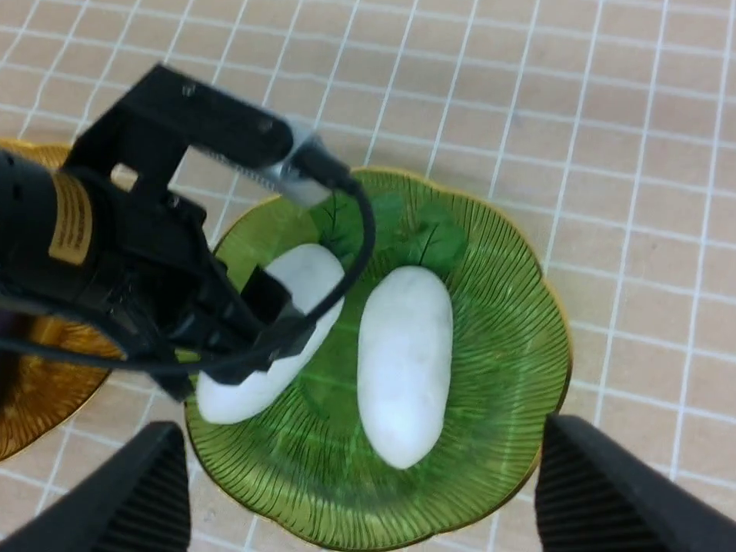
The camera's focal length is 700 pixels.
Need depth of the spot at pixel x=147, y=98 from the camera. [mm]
295 millimeters
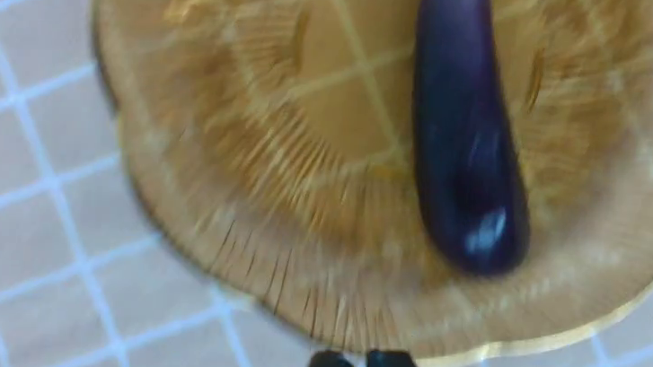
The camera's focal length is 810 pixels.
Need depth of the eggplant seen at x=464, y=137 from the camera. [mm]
301 millimeters
